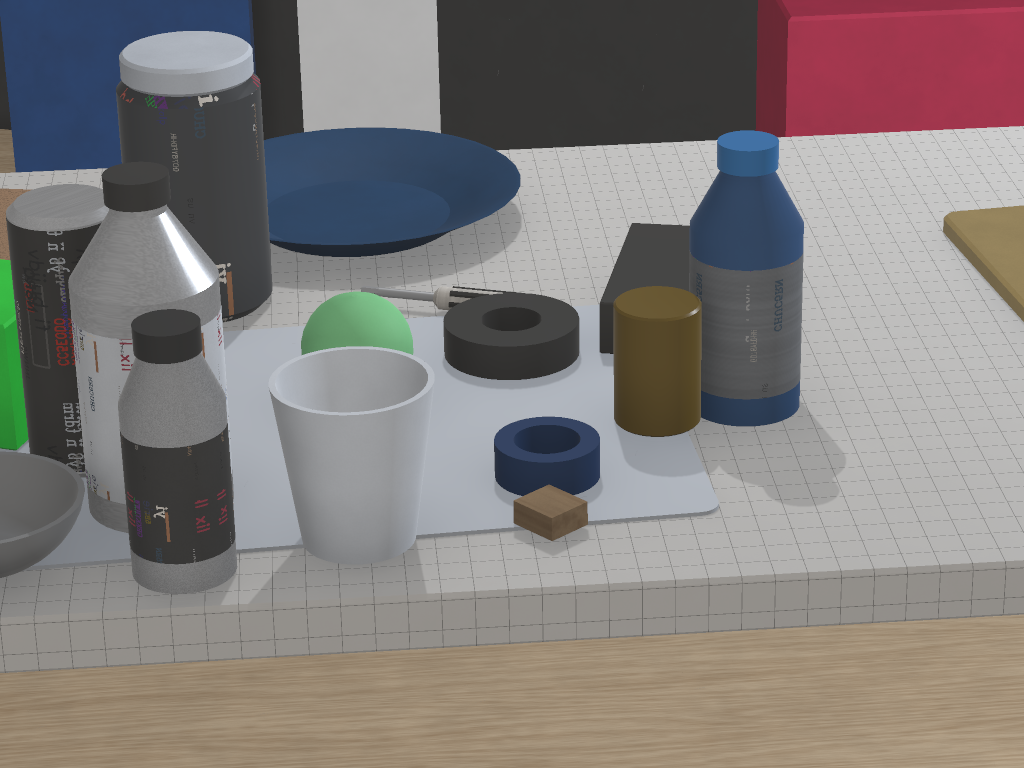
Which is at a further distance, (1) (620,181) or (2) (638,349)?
(1) (620,181)

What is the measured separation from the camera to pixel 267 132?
173.10 inches

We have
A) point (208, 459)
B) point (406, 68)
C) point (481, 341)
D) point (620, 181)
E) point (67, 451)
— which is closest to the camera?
point (208, 459)

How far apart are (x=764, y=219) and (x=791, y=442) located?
0.365 ft

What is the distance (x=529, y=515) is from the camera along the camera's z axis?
4.243 feet

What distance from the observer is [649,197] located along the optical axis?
5.550ft

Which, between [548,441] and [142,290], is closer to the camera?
[142,290]

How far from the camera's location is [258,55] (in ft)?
14.264

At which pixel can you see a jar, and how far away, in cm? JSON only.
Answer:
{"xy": [204, 149], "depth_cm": 148.2}

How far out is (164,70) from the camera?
146.7cm

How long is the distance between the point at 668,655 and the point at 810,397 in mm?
1589

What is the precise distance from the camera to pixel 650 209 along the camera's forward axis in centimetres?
167.3

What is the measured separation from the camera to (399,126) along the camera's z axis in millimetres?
3979

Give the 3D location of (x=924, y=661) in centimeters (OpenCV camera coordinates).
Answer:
(43.5, 29.3, 297.0)

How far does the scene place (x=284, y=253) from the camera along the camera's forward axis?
1.621m

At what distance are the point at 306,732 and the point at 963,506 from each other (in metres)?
1.634

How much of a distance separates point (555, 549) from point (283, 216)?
0.446 meters

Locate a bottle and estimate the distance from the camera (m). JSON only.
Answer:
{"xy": [176, 459], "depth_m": 1.221}

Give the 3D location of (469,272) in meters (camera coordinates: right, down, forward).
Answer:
(-0.024, -0.063, 1.589)
